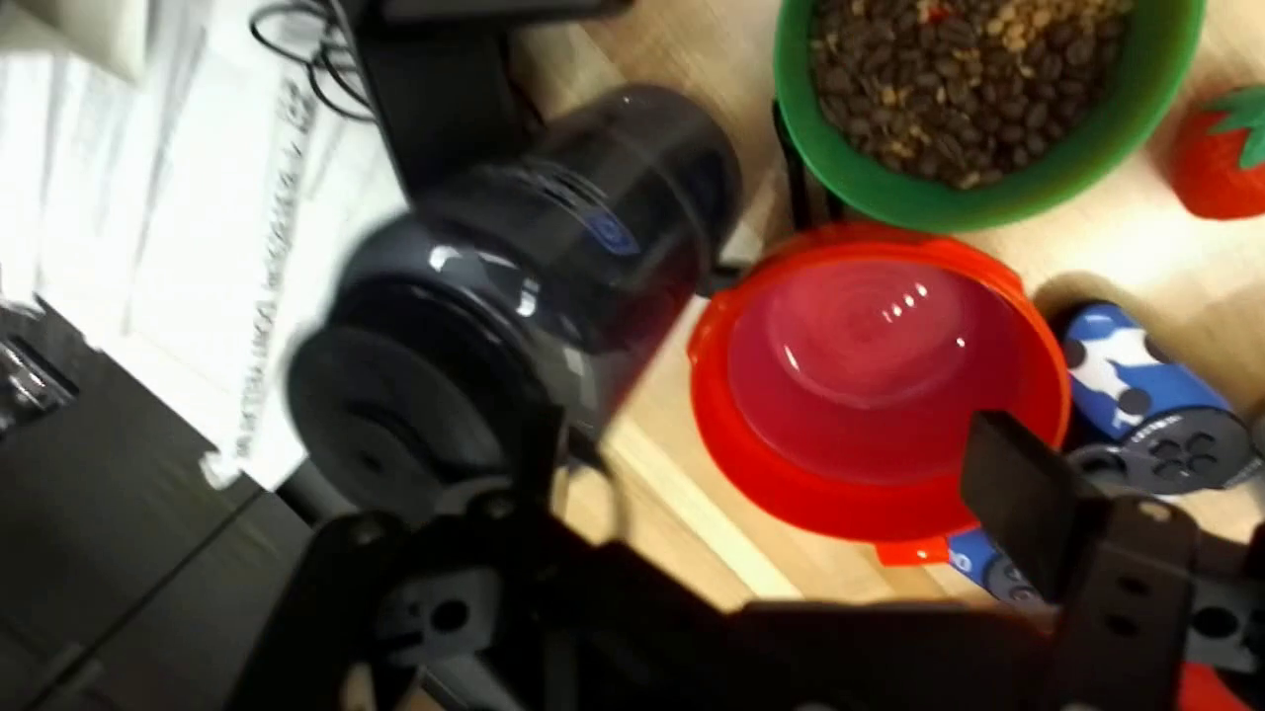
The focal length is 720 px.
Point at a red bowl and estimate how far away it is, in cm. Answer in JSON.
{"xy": [870, 434], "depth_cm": 34.7}
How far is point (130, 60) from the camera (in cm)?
32.8
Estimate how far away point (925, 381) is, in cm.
34.4
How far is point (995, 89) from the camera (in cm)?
25.5
